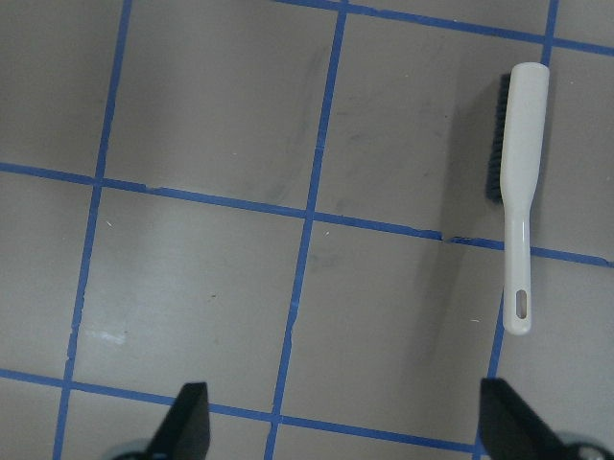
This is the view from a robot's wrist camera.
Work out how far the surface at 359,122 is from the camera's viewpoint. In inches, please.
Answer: 19.8 in
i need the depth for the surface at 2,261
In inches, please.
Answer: 20.0 in
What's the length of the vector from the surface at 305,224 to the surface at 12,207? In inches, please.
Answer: 13.2 in
